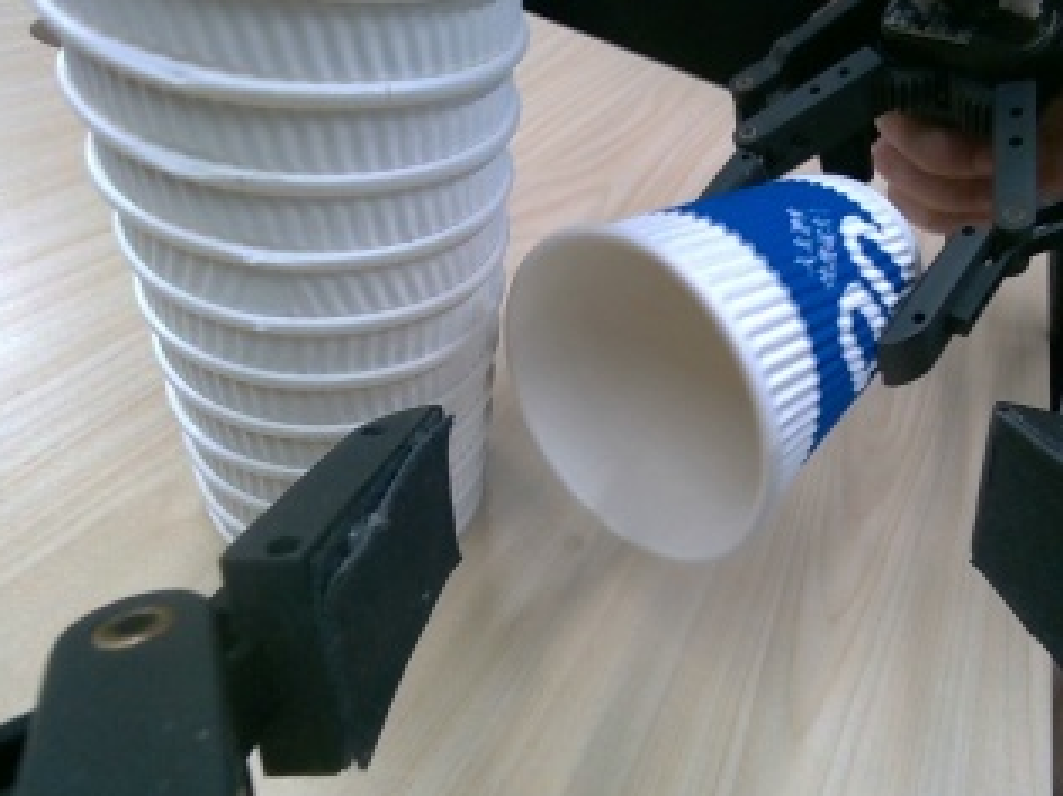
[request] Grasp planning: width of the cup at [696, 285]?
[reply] 87 millimetres
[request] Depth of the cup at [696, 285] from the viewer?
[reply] 130 millimetres
